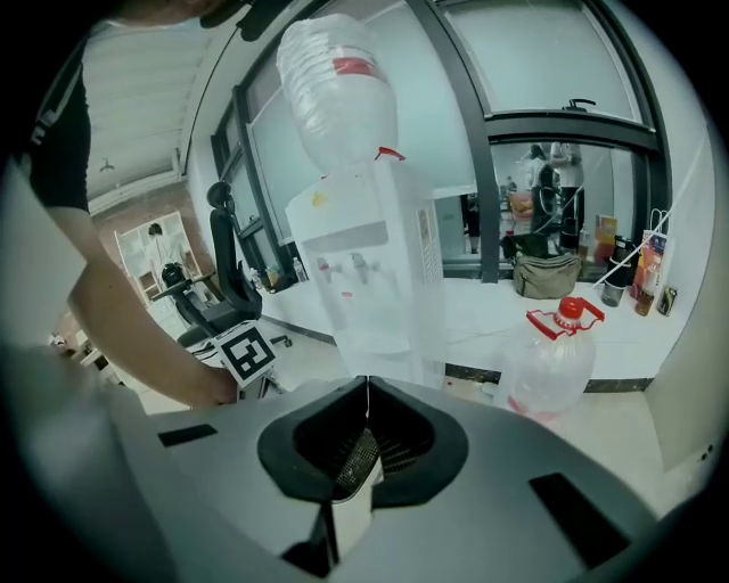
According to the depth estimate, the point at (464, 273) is 784 mm from the camera.
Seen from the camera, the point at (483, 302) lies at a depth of 610 mm.
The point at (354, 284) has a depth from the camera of 423 mm.
